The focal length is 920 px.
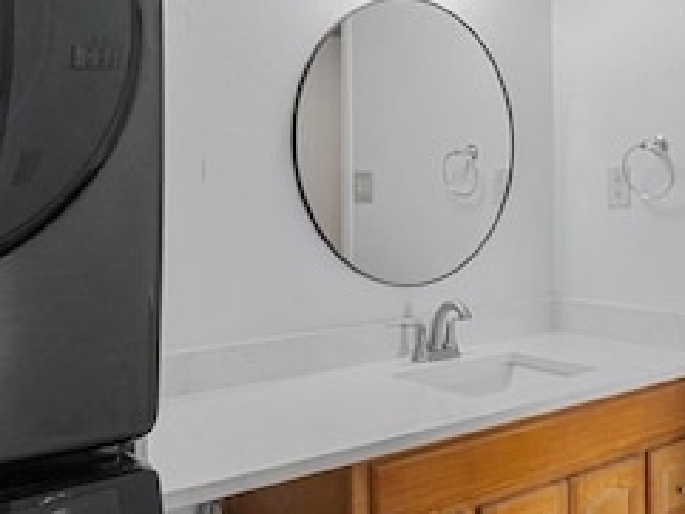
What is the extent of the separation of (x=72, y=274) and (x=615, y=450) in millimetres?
1625

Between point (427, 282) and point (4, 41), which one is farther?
point (427, 282)

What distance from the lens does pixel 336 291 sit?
244cm

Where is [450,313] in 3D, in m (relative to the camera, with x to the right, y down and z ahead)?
(0.30, 0.15, 2.53)

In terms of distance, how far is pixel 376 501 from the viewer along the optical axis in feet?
5.98

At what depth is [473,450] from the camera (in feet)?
6.44

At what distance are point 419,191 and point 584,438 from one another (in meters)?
0.82

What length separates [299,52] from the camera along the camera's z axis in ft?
7.67

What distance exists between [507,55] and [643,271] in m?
0.78

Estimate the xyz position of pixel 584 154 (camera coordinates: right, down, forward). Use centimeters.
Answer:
(76, -33, 283)

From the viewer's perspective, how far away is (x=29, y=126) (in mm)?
987

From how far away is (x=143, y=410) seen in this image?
1101 mm

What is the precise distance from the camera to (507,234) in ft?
9.26

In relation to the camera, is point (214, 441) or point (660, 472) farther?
point (660, 472)

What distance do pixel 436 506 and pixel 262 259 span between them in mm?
750

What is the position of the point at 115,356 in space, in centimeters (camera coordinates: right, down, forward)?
(-26, 11, 107)

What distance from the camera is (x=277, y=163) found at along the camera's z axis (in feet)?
7.60

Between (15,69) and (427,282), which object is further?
(427,282)

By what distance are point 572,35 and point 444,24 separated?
484mm

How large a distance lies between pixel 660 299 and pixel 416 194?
78 cm

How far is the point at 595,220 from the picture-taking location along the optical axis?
281cm

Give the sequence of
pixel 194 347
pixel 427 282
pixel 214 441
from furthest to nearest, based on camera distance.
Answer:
pixel 427 282
pixel 194 347
pixel 214 441

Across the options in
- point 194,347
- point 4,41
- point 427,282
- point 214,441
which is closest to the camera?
point 4,41
